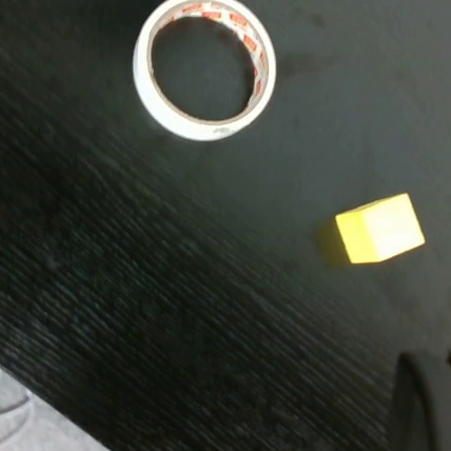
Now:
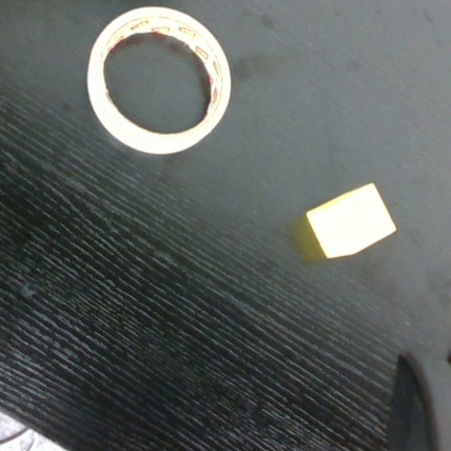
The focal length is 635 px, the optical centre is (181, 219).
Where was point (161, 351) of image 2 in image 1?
[177, 337]
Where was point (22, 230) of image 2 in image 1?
[53, 201]
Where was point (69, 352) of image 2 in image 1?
[86, 328]
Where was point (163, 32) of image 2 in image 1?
[214, 18]
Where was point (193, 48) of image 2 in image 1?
[241, 38]
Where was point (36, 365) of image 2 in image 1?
[53, 336]
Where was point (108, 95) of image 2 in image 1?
[152, 76]
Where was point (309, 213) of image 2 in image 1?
[338, 216]
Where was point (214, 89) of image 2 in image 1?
[258, 81]
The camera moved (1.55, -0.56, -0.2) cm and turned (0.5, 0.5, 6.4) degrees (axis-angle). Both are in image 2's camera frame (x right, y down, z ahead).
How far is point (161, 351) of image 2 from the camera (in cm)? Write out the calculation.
In image 1: (177, 337)
Lens distortion: small
With the camera's turn undone = (177, 337) rotated by (-0.5, -0.5, -6.4) degrees = (185, 343)
Parallax in x = 185 - 161 = 24 px
Pixels from centre = 185 - 181 = 4 px
Depth = (focal length * move right - pixels from centre * move ahead) / parallax = (635 * 1.55 - 4 * (-0.2)) / 24 = (984.25 - (-0.8)) / 24 = 985.05 / 24 = 41.0 cm
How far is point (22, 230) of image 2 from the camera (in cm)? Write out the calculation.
In image 1: (53, 201)
Lens distortion: small
With the camera's turn undone = (53, 201) rotated by (-0.5, -0.5, -6.4) degrees = (46, 221)
Parallax in x = 46 - 22 = 24 px
Pixels from centre = 46 - 181 = -135 px
Depth = (focal length * move right - pixels from centre * move ahead) / parallax = (635 * 1.55 - (-135) * (-0.2)) / 24 = (984.25 - 27) / 24 = 957.25 / 24 = 39.9 cm
